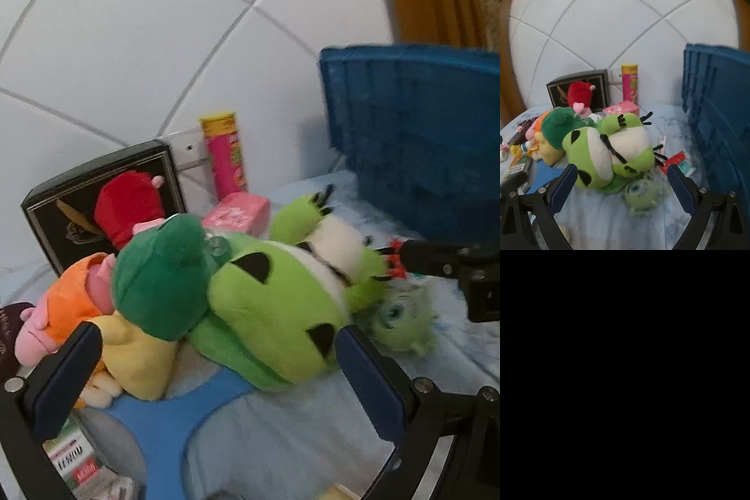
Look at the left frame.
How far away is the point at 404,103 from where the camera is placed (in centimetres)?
29.5

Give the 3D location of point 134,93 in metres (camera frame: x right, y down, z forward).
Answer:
(-0.224, -0.315, 0.464)

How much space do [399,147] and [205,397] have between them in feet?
1.31

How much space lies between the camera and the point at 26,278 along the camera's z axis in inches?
18.61

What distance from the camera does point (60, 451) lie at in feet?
0.52

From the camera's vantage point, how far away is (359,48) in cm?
32.9

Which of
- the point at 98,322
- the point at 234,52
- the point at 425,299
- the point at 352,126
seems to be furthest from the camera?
the point at 234,52

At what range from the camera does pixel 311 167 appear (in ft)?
2.28

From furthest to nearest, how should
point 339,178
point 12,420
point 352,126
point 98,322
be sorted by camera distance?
point 339,178, point 352,126, point 98,322, point 12,420

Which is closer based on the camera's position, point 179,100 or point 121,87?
point 121,87

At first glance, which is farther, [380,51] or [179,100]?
[179,100]

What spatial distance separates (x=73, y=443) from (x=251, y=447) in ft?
0.54

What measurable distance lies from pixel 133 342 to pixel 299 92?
0.62 meters

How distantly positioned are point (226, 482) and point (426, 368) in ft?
0.75

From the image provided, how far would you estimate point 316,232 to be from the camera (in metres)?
0.29

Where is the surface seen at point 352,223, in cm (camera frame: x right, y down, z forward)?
(18.6, -4.6, 48.2)

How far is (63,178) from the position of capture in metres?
0.40

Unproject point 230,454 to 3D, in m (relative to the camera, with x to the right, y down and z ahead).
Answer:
(-0.011, 0.185, 0.205)

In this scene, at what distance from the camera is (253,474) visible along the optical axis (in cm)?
18.7

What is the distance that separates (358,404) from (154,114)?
58.8 centimetres

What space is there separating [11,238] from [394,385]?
748 mm

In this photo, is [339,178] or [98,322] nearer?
[98,322]

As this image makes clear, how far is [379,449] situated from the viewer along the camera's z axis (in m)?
0.19
